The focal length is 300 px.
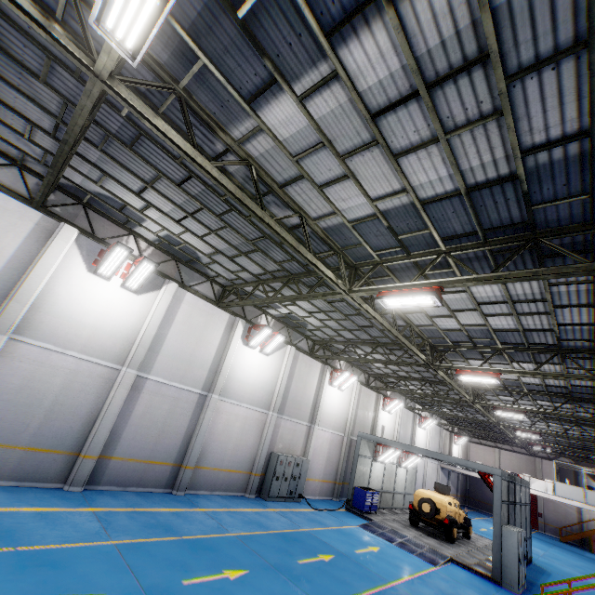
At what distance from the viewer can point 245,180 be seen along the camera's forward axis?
303 inches

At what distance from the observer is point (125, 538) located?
798 cm

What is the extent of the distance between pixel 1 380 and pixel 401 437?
28715 mm

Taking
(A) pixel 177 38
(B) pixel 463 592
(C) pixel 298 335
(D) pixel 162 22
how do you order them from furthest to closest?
(C) pixel 298 335, (B) pixel 463 592, (A) pixel 177 38, (D) pixel 162 22

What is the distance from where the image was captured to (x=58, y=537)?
716cm

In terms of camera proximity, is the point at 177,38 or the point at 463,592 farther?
the point at 463,592

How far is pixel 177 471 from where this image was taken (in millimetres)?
12633

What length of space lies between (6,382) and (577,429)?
3391 cm

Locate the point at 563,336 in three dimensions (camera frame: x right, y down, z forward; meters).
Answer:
(9.50, 1.38, 10.61)

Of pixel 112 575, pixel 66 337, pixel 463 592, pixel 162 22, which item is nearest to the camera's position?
pixel 162 22

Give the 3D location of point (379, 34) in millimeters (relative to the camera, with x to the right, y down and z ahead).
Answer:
(1175, -3752, 4250)

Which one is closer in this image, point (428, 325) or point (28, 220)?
point (28, 220)

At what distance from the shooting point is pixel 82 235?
10.8m

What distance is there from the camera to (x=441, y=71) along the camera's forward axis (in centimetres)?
445

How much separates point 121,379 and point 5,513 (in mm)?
4417

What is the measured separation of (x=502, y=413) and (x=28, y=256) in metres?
23.9

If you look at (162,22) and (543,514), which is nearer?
(162,22)

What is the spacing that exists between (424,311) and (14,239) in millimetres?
14326

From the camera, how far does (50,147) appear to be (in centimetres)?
859

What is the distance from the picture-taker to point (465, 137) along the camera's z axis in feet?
17.1

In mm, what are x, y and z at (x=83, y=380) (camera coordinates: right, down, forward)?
(-7558, 2935, 10492)

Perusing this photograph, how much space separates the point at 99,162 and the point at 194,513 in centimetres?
1229

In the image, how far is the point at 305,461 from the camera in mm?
17422
